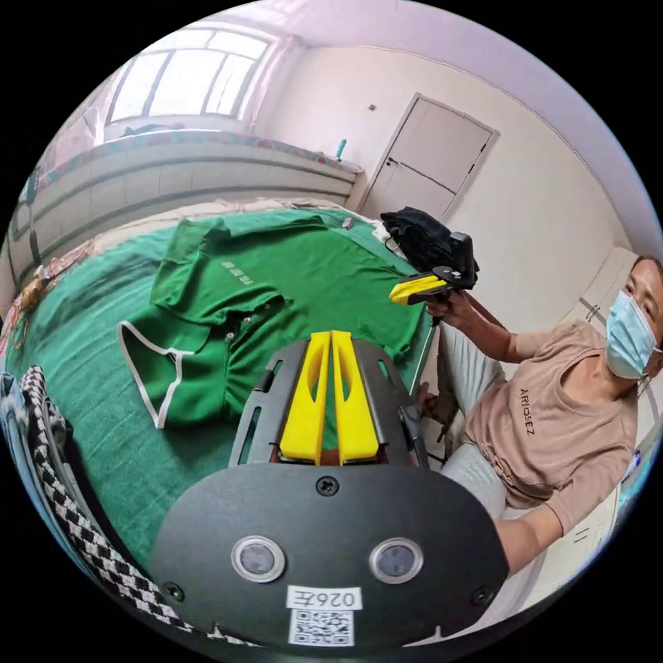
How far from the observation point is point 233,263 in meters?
0.47

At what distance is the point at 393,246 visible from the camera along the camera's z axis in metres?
0.95

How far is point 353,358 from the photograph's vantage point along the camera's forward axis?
0.10 m

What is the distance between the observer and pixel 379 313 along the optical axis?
0.52 meters

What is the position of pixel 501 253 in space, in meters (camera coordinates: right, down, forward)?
(2.091, -1.042, 1.761)

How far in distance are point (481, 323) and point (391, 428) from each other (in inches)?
18.14

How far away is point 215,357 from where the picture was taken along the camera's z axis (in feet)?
0.96

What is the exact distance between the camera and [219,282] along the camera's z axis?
1.334ft

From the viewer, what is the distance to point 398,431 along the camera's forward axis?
0.07 meters

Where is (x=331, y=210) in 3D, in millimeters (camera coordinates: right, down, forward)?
(-17, -764, 1035)

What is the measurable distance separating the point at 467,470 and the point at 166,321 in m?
0.78

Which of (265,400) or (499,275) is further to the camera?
(499,275)

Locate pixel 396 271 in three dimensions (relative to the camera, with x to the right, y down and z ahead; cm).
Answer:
(26.1, -27.3, 76.4)

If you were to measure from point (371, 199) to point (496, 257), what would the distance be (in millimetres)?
1908

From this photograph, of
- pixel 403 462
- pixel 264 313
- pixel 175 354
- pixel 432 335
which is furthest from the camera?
pixel 432 335

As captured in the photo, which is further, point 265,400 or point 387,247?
point 387,247

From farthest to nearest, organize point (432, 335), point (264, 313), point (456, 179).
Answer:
point (456, 179) → point (432, 335) → point (264, 313)

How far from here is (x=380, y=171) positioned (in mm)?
2110

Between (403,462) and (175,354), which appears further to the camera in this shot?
(175,354)

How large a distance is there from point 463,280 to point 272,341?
0.39m

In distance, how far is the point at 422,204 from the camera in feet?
6.92

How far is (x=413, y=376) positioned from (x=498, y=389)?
352mm

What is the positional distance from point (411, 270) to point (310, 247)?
0.51 meters
